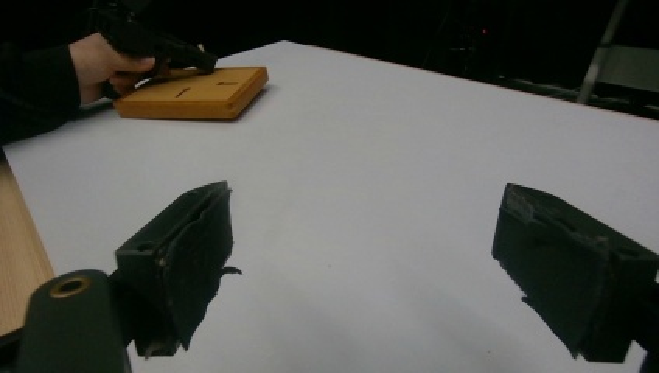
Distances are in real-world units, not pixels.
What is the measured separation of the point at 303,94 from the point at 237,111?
0.343 feet

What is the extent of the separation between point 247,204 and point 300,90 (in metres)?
0.254

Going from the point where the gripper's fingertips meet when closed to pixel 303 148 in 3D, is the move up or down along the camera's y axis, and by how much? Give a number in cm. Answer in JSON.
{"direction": "up", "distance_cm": 4.6}

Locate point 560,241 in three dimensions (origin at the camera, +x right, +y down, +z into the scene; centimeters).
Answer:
(5.0, 1.2, 7.3)

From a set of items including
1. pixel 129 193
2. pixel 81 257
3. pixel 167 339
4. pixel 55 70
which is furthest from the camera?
pixel 55 70

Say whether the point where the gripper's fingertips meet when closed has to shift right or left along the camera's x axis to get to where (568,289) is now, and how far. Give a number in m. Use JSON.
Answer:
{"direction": "right", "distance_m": 0.042}

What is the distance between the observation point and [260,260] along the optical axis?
0.233 metres

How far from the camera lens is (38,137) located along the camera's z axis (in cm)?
40.9

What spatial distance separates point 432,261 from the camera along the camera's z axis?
22.3cm

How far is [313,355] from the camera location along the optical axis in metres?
0.178

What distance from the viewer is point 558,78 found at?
164.2cm

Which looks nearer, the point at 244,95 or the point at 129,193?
the point at 129,193

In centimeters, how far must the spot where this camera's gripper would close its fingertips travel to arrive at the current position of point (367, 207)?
16.0

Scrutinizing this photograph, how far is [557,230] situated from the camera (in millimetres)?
74

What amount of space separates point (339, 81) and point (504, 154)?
10.69 inches

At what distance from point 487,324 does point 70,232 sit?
30.6 cm

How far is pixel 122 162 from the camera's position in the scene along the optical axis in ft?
1.150

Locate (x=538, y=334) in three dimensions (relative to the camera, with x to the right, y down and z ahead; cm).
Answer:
(11.2, 8.0, 18.0)

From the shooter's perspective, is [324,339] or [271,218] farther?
[271,218]

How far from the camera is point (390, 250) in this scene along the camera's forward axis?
23.3 centimetres

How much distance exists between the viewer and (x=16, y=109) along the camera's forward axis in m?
0.385

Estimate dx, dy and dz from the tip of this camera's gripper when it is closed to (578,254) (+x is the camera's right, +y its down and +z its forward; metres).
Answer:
(0.042, 0.007, -0.044)

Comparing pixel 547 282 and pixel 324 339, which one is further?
pixel 324 339

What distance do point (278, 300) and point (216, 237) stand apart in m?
0.136

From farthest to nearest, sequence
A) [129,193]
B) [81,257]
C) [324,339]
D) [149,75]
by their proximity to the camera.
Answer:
[149,75]
[129,193]
[81,257]
[324,339]

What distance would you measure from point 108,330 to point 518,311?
0.675 feet

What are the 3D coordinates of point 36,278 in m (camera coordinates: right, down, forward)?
(-0.200, 0.064, 0.230)
